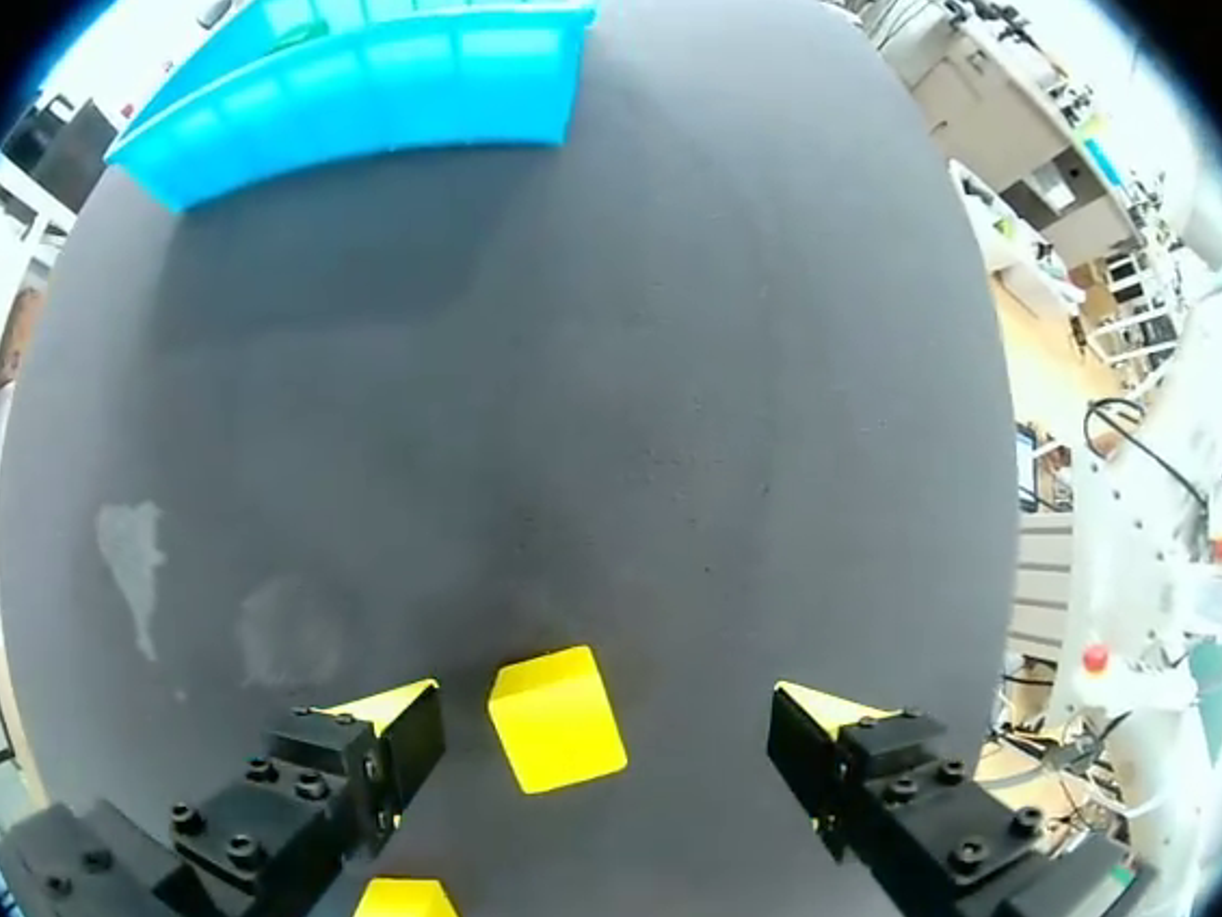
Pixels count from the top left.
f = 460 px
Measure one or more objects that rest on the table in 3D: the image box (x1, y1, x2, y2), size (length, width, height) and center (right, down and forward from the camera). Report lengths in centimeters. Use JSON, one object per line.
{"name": "yellow cube", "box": [489, 647, 627, 794], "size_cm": [3.3, 3.0, 3.1], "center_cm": [-1.6, 7.0, 11.3]}

